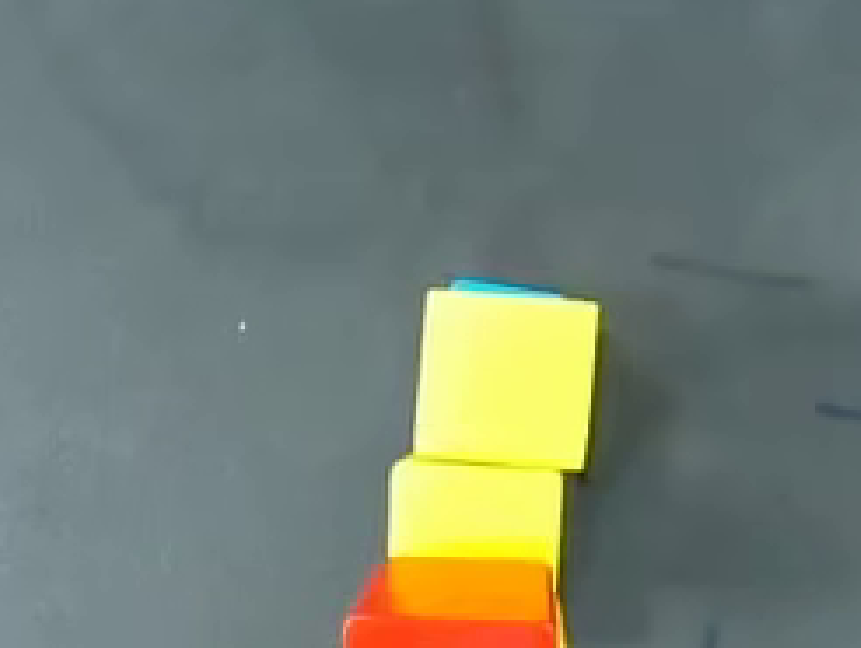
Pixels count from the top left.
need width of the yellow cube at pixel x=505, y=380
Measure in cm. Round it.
3 centimeters
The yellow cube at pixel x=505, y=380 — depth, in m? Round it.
0.13 meters
